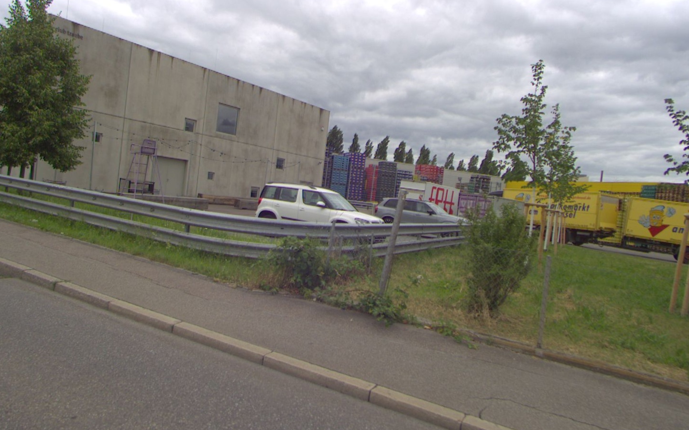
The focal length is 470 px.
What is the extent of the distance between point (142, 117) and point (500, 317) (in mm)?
21664

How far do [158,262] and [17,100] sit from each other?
10012mm

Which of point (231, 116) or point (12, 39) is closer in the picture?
point (12, 39)

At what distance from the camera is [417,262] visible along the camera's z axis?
12295 mm

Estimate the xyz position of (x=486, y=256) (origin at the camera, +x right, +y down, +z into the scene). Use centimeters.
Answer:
(203, 56, 695)

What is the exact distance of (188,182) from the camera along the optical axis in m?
21.7

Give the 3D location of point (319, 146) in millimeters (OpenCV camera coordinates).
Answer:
(-1947, -4990, 35556)

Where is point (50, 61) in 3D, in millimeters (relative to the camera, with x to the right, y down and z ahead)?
(-9972, -5005, 15243)

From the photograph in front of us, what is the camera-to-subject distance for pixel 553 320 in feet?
25.3

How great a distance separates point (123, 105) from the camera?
74.3 feet

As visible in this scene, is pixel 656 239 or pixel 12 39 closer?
pixel 12 39

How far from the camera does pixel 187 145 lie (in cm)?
2595

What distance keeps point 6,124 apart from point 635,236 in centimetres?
3611

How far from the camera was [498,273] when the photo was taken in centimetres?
689

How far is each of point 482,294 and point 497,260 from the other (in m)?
0.54

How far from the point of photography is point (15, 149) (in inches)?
535

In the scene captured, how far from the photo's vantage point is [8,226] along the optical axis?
31.9 feet

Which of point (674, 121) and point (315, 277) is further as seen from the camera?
point (674, 121)

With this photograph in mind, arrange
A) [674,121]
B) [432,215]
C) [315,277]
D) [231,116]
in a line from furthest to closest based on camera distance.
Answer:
[231,116] > [432,215] > [674,121] > [315,277]

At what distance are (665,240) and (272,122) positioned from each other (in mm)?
27134

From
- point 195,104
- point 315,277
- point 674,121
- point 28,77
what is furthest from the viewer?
point 195,104

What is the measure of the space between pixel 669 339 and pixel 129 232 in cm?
967

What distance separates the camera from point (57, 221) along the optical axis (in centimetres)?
1089
